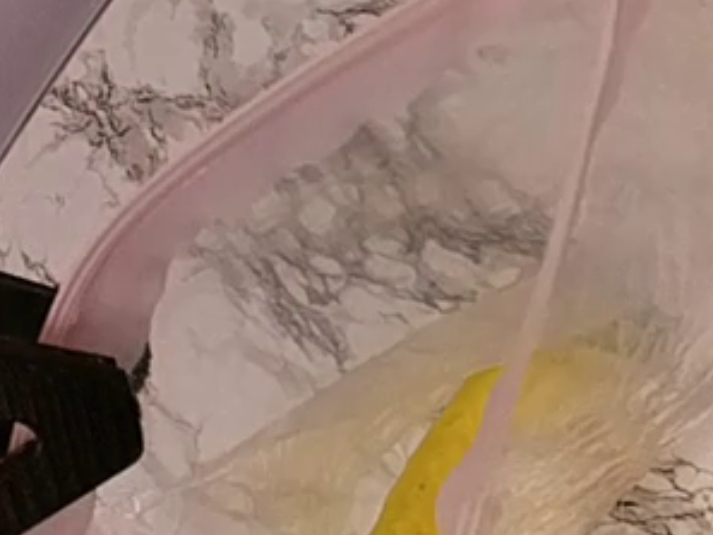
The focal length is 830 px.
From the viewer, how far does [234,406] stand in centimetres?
47.6

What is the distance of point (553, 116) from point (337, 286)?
0.519 feet

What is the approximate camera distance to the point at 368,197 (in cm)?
48.2

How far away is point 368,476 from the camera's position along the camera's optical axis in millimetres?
434

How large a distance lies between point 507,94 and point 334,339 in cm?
17.4

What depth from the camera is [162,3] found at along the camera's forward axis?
2.047ft

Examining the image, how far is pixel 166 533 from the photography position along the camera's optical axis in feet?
1.49

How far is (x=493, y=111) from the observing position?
0.47m

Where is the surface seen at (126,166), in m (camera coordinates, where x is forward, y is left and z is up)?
(0.576, 0.165, 0.070)

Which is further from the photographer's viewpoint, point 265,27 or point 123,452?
point 265,27

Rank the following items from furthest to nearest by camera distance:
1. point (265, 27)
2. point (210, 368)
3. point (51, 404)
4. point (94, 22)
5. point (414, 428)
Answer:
point (94, 22) → point (265, 27) → point (210, 368) → point (414, 428) → point (51, 404)

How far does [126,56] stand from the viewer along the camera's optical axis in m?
0.62

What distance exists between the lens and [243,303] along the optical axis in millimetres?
496

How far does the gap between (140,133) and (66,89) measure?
4.18 inches

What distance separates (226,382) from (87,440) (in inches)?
14.67

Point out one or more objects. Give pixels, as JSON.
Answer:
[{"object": "banana", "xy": [423, 502]}, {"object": "pink zipper", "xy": [596, 94]}]

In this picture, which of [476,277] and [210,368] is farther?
[210,368]

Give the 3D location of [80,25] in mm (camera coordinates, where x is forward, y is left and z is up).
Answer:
(665, 240, 203)
